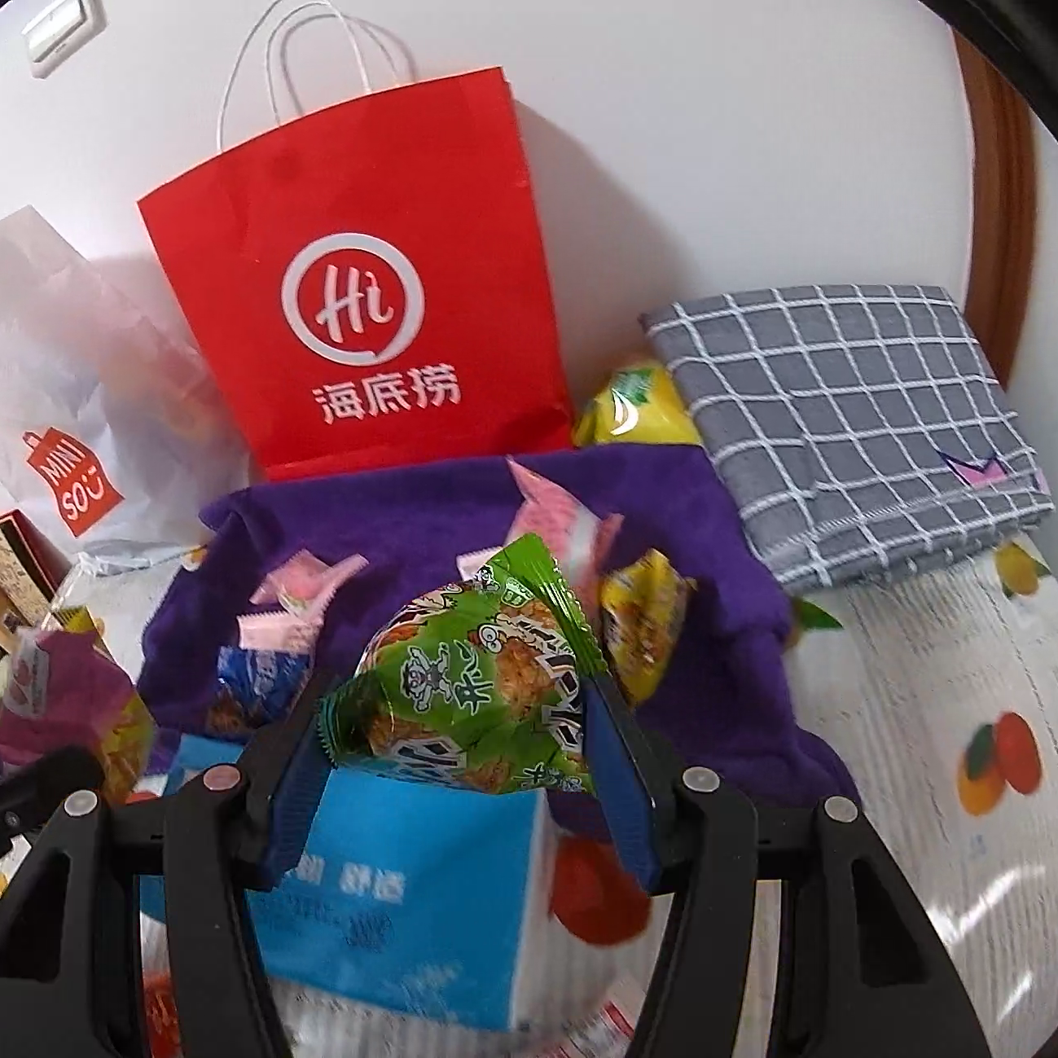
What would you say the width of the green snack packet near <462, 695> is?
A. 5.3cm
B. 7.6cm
A. 5.3cm
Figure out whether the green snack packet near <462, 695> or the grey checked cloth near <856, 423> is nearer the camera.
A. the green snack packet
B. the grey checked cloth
A. the green snack packet
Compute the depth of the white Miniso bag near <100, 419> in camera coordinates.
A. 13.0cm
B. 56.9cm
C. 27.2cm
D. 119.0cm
C. 27.2cm
